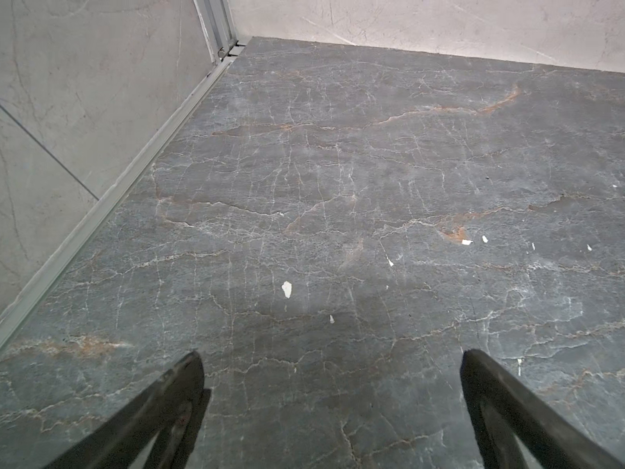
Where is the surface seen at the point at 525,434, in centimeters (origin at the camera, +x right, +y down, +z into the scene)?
(5.6, 4.9, 6.6)

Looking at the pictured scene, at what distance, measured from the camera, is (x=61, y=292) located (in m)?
0.18

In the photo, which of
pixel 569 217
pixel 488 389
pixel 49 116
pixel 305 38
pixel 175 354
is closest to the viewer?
pixel 488 389

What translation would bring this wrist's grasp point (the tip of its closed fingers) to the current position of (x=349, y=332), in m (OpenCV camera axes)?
(0.013, 0.006, 0.057)

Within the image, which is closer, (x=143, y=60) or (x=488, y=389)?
(x=488, y=389)

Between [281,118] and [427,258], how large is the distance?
0.618 feet

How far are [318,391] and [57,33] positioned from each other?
0.32m

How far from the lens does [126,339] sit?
16.3 cm

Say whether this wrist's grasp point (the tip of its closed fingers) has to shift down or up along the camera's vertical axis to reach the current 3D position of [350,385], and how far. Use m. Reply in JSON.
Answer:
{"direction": "down", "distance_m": 0.027}

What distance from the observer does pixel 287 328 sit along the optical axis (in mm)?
158

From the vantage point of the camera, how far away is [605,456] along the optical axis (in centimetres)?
5.3

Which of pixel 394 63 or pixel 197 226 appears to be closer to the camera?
pixel 197 226

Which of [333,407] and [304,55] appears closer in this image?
[333,407]

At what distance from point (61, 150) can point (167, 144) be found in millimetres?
82

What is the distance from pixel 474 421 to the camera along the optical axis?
0.09 m

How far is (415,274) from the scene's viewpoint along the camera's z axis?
0.553 ft

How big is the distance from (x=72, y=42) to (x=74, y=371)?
25.1cm

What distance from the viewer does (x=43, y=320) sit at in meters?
0.17

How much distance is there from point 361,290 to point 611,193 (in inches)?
8.62

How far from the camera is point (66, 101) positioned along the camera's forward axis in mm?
244

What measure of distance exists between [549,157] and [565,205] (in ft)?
0.17

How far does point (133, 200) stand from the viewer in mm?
219

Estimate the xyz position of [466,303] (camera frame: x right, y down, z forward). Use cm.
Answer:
(9.6, 4.0, 15.6)

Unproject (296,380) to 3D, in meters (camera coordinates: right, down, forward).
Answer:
(-0.007, 0.073, 0.144)

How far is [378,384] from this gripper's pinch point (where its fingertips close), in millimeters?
57

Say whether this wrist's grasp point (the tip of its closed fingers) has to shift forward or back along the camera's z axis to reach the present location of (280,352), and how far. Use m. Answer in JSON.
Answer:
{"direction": "forward", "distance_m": 0.056}

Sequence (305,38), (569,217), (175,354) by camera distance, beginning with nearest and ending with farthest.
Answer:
(175,354) → (569,217) → (305,38)
